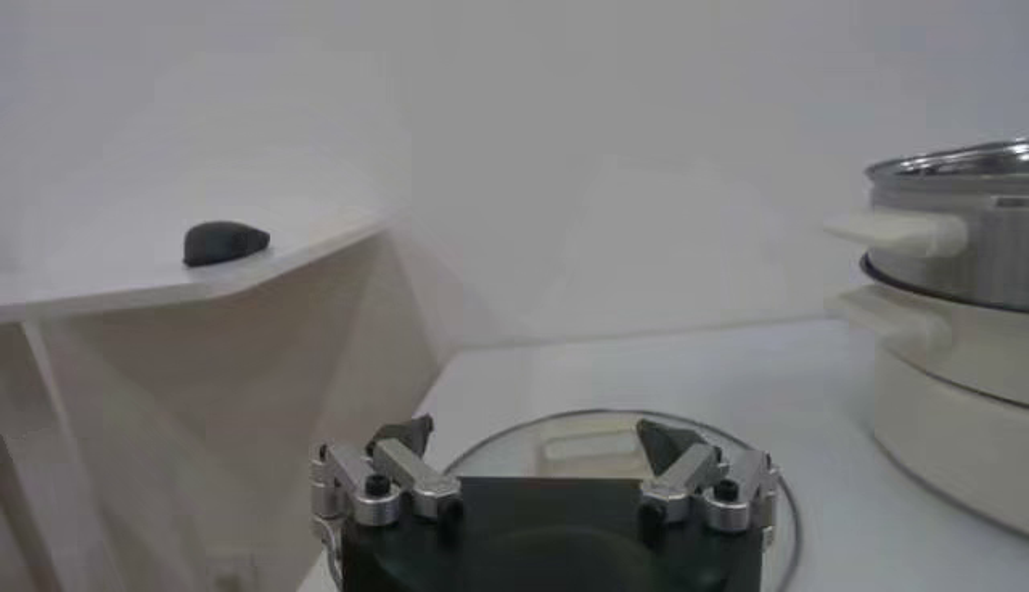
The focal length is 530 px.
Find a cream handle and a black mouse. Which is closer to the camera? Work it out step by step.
Cream handle: pixel (909, 234), depth ~ 30.9 cm
Black mouse: pixel (219, 242), depth ~ 54.2 cm
Comparison: 30.9 < 54.2
Answer: cream handle
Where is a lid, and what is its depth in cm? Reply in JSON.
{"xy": [581, 444], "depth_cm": 50.1}
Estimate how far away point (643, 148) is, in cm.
67.8
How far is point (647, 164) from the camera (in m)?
0.684
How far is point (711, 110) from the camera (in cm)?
65.6
